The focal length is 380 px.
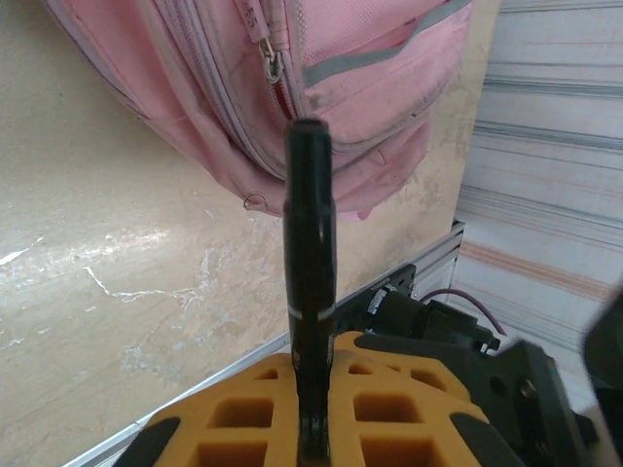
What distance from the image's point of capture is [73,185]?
191mm

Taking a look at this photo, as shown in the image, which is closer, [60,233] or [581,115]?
[60,233]

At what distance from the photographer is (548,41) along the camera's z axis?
0.576m

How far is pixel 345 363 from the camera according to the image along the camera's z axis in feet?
0.275

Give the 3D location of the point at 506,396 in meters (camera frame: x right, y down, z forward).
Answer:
(0.053, 0.043, 0.101)

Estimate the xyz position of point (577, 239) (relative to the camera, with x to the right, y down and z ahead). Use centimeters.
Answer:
(43.6, 1.0, 61.2)

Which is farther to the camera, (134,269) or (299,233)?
(134,269)

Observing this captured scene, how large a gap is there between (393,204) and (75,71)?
0.368 m

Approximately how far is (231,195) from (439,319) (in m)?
0.265

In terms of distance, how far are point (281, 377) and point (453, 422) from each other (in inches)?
1.34

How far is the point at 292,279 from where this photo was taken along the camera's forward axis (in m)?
0.070

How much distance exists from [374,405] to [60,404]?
225mm

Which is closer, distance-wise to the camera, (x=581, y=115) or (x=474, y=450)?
(x=474, y=450)

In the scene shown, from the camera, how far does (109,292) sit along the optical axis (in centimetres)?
22.3

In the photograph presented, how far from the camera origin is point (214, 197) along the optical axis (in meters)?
0.260

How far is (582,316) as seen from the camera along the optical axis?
0.633 meters

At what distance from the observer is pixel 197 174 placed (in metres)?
0.244

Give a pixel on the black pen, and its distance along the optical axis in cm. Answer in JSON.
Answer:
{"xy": [310, 292], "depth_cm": 6.9}
